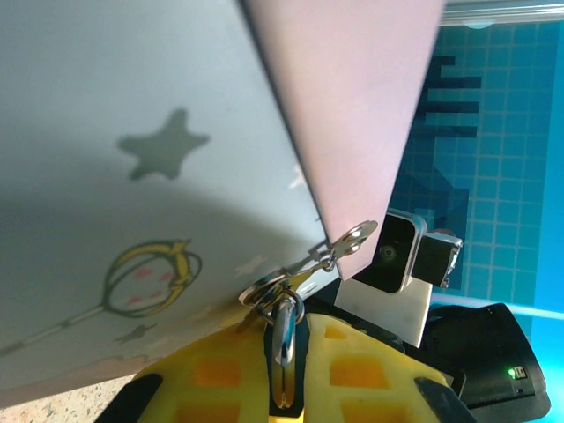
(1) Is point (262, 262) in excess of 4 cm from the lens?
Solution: yes
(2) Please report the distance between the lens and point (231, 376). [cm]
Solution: around 6.4 cm
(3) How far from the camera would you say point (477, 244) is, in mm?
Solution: around 580 mm
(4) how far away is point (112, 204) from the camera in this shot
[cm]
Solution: around 3.7 cm
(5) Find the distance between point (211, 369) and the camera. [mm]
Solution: around 67 mm
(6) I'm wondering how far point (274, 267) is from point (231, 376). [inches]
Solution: around 0.9 in
